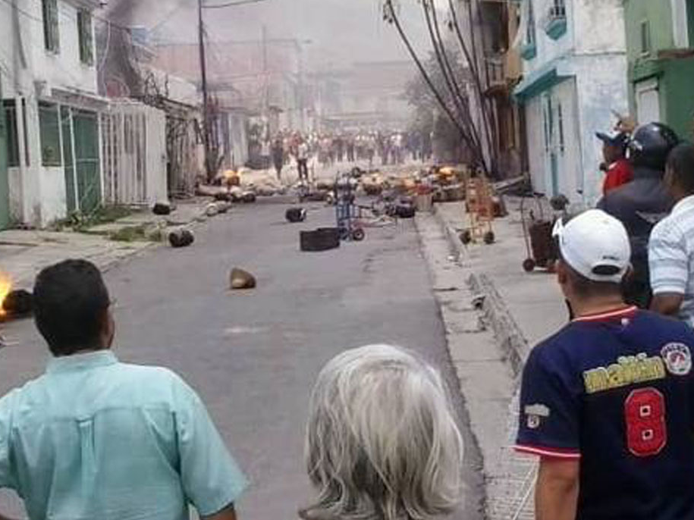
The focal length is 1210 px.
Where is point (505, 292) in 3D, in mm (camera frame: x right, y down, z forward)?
(1731, 359, 13183)

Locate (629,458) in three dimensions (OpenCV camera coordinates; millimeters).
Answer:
(694, 487, 2983)

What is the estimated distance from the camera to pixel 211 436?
2.93 meters

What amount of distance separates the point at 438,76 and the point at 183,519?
6374cm

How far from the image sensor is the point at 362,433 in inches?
81.1

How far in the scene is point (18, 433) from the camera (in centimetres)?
288

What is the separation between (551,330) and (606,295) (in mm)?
7229

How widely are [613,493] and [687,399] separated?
1.03ft

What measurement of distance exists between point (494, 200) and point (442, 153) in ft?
114

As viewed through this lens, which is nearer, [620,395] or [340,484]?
[340,484]

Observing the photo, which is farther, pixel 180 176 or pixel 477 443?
pixel 180 176

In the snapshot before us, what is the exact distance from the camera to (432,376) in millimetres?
2191

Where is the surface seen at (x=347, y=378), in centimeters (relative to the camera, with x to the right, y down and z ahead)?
(0, 21, 211)

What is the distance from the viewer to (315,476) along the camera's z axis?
2.11 metres

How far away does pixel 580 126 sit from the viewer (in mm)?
23647

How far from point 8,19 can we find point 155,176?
35.0ft

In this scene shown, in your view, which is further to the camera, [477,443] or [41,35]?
[41,35]

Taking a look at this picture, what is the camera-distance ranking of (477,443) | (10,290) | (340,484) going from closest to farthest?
(340,484)
(477,443)
(10,290)

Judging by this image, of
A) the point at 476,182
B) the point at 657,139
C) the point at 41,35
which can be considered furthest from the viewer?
the point at 41,35

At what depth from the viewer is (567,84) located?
24959 millimetres

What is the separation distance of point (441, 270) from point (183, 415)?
1440 centimetres

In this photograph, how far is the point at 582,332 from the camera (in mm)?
3024

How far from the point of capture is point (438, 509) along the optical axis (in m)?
2.07
